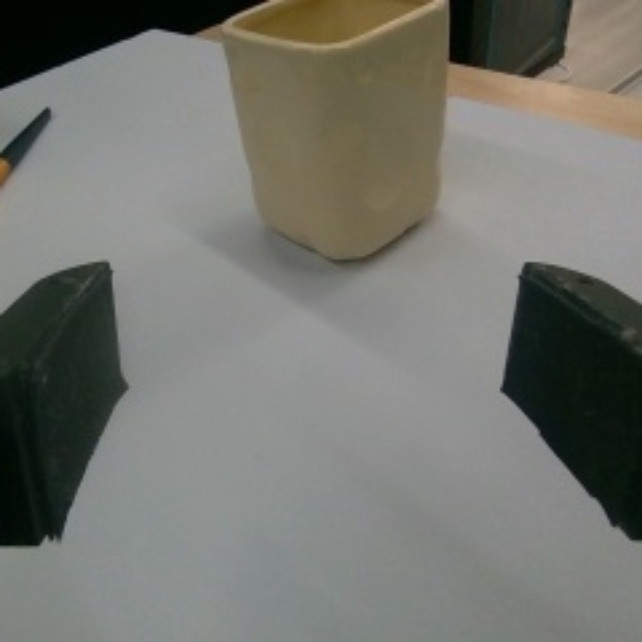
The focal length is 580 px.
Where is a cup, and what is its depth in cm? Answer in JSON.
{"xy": [335, 60], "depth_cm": 22.2}
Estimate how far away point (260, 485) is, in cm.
21.1
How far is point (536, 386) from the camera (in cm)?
10.3
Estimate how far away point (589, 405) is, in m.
0.09
